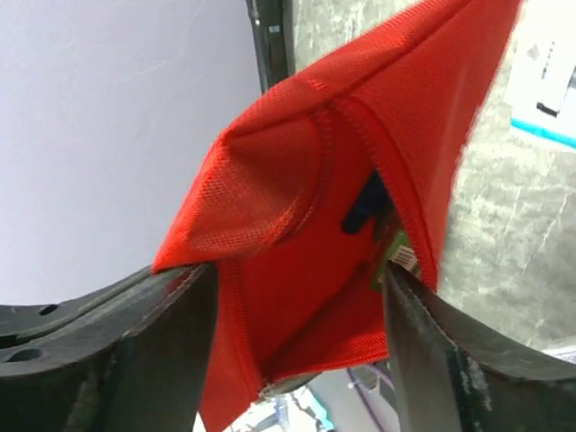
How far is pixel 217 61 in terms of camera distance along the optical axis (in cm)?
65.8

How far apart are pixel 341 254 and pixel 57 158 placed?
1.806ft

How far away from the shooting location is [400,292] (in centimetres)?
11.3

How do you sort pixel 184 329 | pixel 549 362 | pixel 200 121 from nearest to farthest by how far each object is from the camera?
1. pixel 549 362
2. pixel 184 329
3. pixel 200 121

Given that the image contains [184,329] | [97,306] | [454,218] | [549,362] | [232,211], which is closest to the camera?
[549,362]

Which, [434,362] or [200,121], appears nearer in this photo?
[434,362]

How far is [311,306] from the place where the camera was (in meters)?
0.189

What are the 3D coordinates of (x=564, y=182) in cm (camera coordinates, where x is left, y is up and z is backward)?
(-16.8, 2.1, -27.2)

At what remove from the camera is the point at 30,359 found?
0.074 metres

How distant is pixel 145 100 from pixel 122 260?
9.51 inches

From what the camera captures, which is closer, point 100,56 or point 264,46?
point 264,46

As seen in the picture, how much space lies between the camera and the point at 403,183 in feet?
0.378

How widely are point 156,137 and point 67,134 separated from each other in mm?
111

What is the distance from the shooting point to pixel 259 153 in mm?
123

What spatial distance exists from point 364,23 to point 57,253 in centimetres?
51.7

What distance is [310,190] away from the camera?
5.39 inches

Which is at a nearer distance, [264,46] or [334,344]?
[334,344]

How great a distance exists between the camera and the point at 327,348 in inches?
7.09

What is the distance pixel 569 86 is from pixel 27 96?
1.903 feet

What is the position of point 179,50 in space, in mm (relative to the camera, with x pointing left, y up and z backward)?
(144, 223, -632)

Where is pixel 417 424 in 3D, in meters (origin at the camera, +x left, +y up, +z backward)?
(-0.027, -0.043, -0.095)

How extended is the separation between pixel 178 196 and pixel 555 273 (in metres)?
0.542

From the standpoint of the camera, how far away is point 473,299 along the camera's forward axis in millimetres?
374
